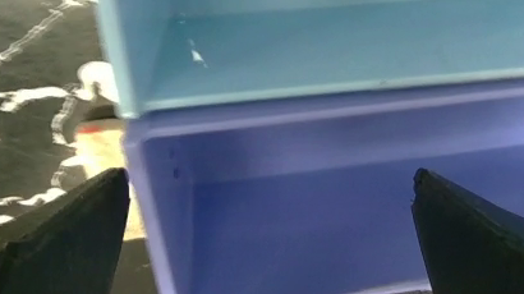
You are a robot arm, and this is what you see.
gripper axis vs the purple bin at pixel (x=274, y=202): inside 3.7 centimetres?
=> no
Ignoring left-right and up-down, how far ahead of the fingers along the approach axis is the purple bin? No need to be exact. Write numbers in words.
=> two centimetres
